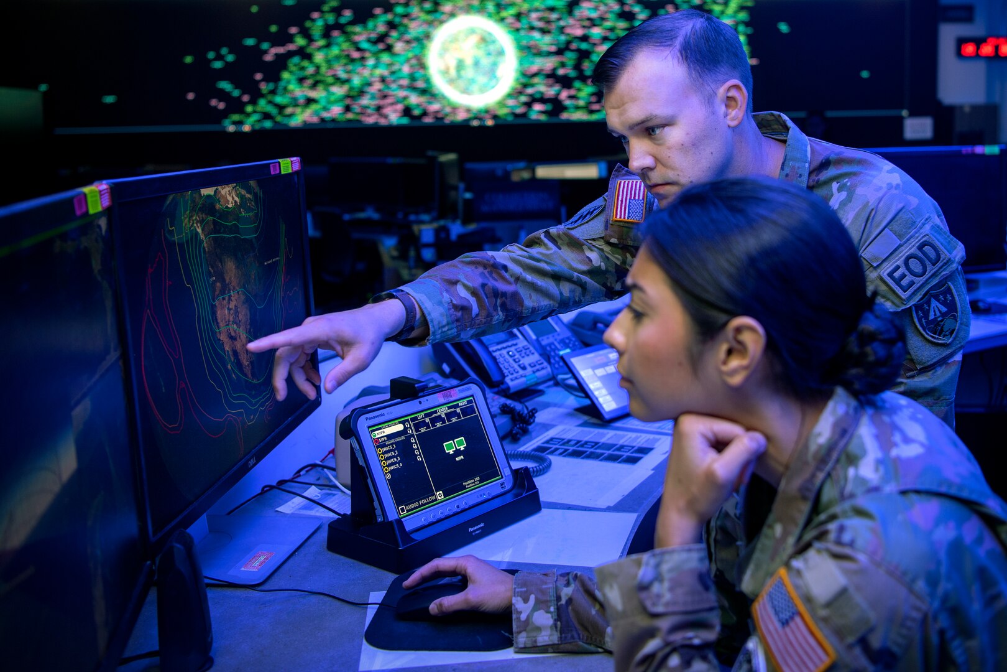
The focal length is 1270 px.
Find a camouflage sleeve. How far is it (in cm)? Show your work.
Location: (519, 283)
Opposite edges: (422, 307), (633, 255)
Size in the image = √((633 − 422)² + (307 − 255)²) = 217 px
Physical size ≈ 24.6 cm
Depth = focal length × physical size / size in the image = 1270 × 24.6 / 217 = 144.0 cm
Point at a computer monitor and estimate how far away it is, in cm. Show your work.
Location: (198, 349)
Opposite edges: (207, 170), (217, 575)
Size in the image = √((217 − 207)² + (575 − 170)²) = 405 px
Physical size ≈ 37.9 cm
Depth = focal length × physical size / size in the image = 1270 × 37.9 / 405 = 118.8 cm
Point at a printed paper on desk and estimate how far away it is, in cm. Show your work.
Location: (557, 539)
Opposite edges: (448, 553), (631, 527)
Size in the image = √((631 − 448)² + (553 − 527)²) = 185 px
Physical size ≈ 18.7 cm
Depth = focal length × physical size / size in the image = 1270 × 18.7 / 185 = 128.4 cm
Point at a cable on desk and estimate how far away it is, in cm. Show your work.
Location: (252, 587)
Opposite edges: (204, 577), (391, 605)
Size in the image = √((391 − 204)² + (605 − 577)²) = 189 px
Physical size ≈ 18.1 cm
Depth = focal length × physical size / size in the image = 1270 × 18.1 / 189 = 121.6 cm
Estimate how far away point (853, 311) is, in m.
0.98
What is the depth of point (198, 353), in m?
1.16
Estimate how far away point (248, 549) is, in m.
1.27
